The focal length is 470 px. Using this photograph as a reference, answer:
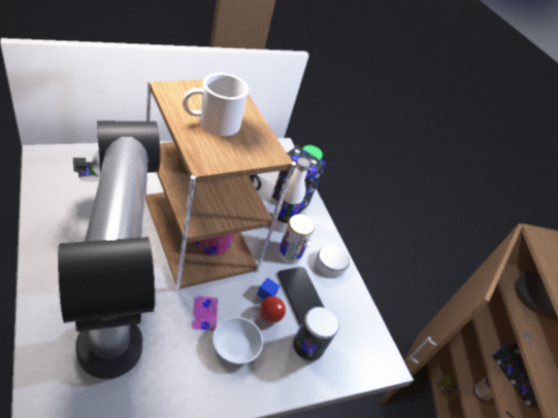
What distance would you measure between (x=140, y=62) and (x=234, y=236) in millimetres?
546

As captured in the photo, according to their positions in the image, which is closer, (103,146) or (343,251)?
(103,146)

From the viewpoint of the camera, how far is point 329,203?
111.32 inches

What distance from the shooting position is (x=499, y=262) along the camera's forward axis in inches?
63.36

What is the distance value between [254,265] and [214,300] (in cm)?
13.9

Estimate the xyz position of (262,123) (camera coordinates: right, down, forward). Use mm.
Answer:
(-35, -180, 985)

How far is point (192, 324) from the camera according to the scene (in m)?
1.024

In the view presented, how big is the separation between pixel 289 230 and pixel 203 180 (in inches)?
13.78

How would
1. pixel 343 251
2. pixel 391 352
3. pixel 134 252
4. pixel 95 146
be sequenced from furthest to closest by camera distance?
1. pixel 95 146
2. pixel 343 251
3. pixel 391 352
4. pixel 134 252

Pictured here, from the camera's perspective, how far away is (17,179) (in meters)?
2.393

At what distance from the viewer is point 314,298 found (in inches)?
44.99

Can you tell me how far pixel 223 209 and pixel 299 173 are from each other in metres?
0.226

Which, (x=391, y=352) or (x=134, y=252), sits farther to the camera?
(x=391, y=352)

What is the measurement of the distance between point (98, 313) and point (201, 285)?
55.9 cm

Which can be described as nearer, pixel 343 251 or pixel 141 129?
pixel 141 129

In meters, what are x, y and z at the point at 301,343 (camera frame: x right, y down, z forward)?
(0.048, 0.288, 1.002)

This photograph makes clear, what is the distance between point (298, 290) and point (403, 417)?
1.202m

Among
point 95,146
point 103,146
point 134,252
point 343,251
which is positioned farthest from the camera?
point 95,146

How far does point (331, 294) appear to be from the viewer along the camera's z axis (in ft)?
3.845

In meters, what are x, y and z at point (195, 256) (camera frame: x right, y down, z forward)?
(-0.203, 0.117, 1.133)

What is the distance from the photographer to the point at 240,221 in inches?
39.89

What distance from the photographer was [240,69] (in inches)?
54.98

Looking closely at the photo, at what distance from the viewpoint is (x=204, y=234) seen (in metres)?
0.966
